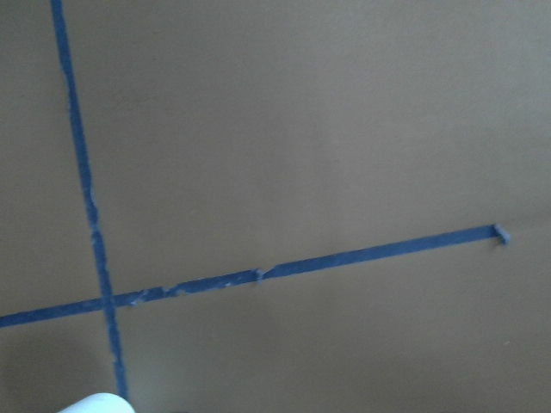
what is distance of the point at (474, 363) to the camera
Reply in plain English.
Looks like 308 mm.
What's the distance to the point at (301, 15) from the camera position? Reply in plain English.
I'd say 315 mm.
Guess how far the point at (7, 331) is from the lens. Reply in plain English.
The camera is 335 mm from the point at (7, 331).
